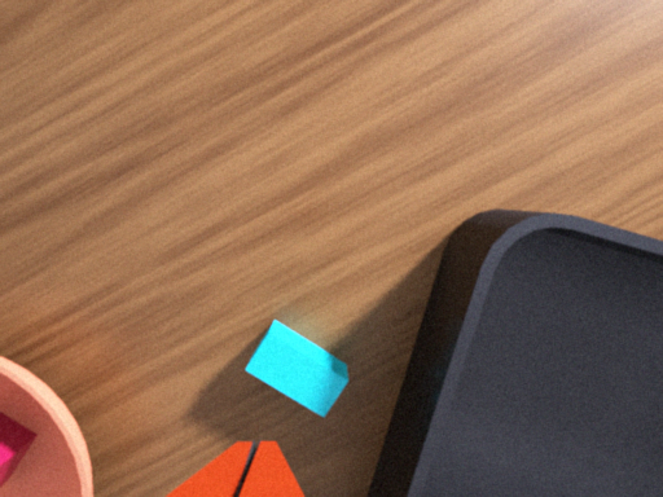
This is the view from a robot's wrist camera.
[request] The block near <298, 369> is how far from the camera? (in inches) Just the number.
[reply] 8.8
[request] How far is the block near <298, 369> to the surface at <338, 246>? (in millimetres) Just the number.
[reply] 67
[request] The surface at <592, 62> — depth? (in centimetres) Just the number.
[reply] 22.8
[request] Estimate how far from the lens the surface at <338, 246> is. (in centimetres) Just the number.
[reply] 23.8
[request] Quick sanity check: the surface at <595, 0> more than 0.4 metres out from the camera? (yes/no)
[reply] no
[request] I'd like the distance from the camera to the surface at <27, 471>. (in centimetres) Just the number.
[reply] 24.8
